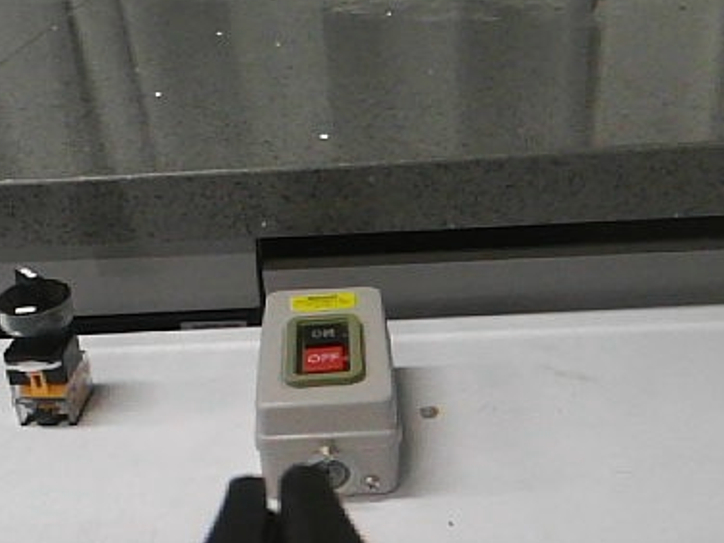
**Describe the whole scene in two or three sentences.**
A grey switch box with ON and OFF buttons and a yellow label sits on a white surface, with a smaller black-knobbed switch to its left. Behind them is a grey, speckled, shiny slab or ledge with a dark gap beneath it. Dark gripper tips show at the bottom edge of the photo.

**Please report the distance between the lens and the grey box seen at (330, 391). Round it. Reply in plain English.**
About 15 inches.

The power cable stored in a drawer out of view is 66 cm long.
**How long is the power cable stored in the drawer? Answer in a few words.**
66 cm

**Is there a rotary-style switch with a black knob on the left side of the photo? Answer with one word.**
Yes

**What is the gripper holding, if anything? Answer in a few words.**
Nothing, it appears empty.

